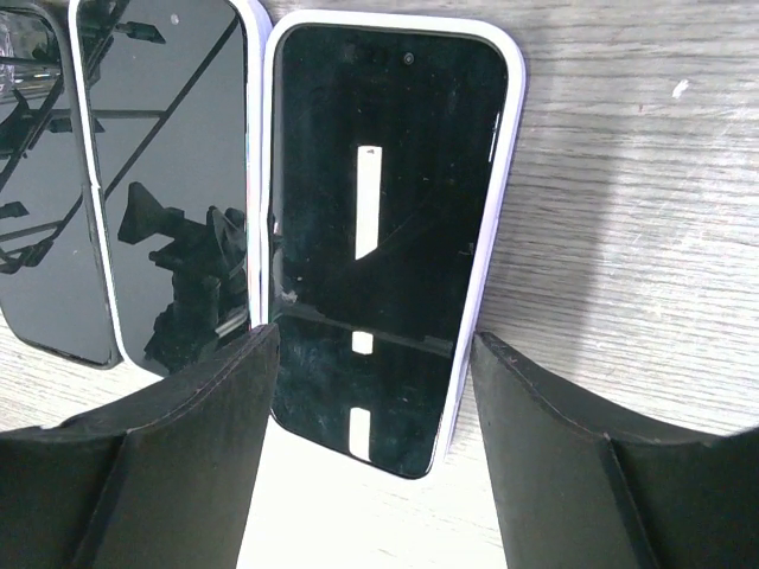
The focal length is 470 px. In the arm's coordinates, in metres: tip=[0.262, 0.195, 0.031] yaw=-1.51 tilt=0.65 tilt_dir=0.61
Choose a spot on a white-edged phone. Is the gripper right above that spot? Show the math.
White-edged phone: pixel (391, 112)
Going straight down, the gripper lands at: (377, 335)
Offset right in the picture ≈ 0.005 m
Offset up in the picture ≈ 0.069 m
Picture right, in the arm's axes = (cos(yaw), sin(yaw)) = (cos(-1.51), sin(-1.51)) = (0.061, -0.998)
Picture up, in the arm's axes = (-sin(yaw), cos(yaw)) = (0.998, 0.061)
Move = offset right × picture right + offset up × picture up = 0.005 × (0.061, -0.998) + 0.069 × (0.998, 0.061) = (0.069, -0.001) m
Target = tip + move = (0.262, 0.195) + (0.069, -0.001) = (0.331, 0.194) m
Distance to move = √(0.069² + (-0.001)²) = 0.069 m
Lined up (within 0.02 m)? 0.069 ≥ 0.02, so no
